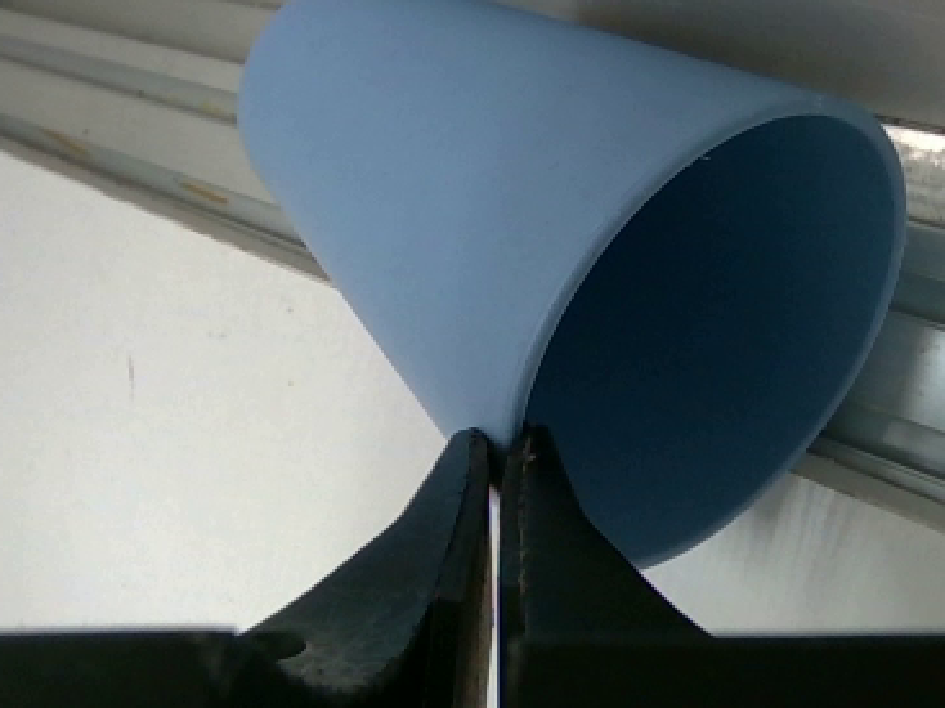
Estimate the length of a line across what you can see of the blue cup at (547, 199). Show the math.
Actual span ~ 13.8 cm
Edge pixels: (275, 17), (840, 396)
Span in the image = sqrt((840 - 275)**2 + (396 - 17)**2) = 680 px
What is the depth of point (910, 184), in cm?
19.8
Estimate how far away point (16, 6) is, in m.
0.38
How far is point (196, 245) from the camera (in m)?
0.31
